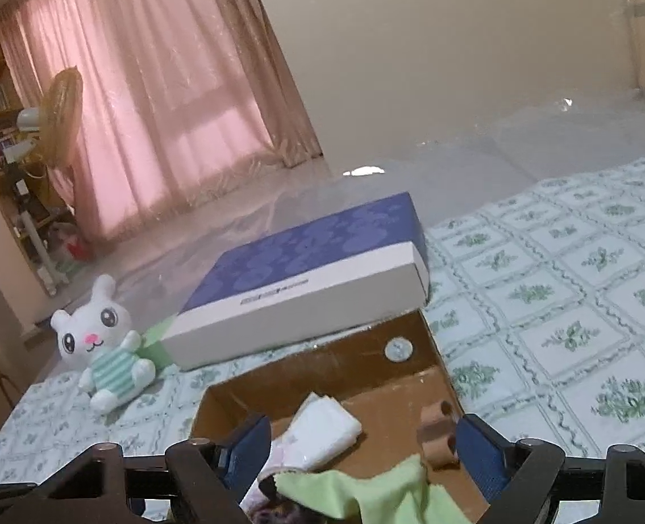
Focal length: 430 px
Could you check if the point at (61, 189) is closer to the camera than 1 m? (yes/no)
No.
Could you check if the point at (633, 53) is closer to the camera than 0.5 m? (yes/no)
No.
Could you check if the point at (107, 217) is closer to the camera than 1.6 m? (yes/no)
No.
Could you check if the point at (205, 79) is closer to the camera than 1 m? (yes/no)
No.
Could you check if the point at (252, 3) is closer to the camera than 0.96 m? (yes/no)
No.
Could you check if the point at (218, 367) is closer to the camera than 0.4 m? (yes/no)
No.
